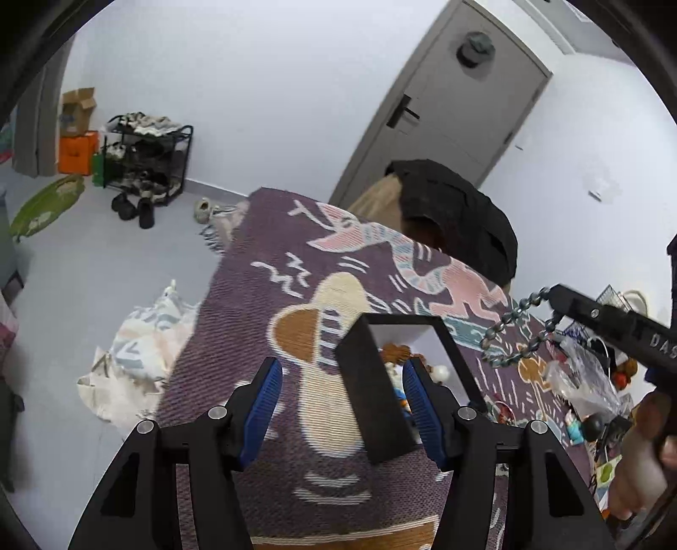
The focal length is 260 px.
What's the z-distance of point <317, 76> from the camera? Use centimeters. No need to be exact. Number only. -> 107
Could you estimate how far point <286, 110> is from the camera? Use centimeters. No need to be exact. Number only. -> 120
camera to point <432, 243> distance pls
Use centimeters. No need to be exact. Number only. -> 65
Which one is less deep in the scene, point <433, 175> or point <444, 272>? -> point <444, 272>
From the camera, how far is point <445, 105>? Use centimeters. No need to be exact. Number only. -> 117
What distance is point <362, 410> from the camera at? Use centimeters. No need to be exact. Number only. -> 20
